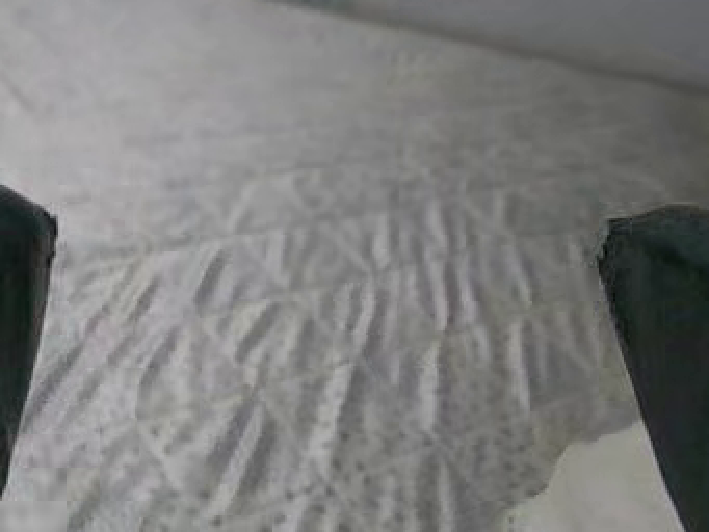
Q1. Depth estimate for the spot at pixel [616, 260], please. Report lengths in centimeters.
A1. 10.6 centimetres

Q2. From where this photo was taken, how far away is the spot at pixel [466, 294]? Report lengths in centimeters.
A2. 80.7 centimetres

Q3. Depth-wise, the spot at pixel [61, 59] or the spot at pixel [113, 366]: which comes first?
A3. the spot at pixel [113, 366]

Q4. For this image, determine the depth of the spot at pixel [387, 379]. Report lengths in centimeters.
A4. 69.1 centimetres

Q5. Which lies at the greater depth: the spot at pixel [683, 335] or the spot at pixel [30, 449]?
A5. the spot at pixel [30, 449]

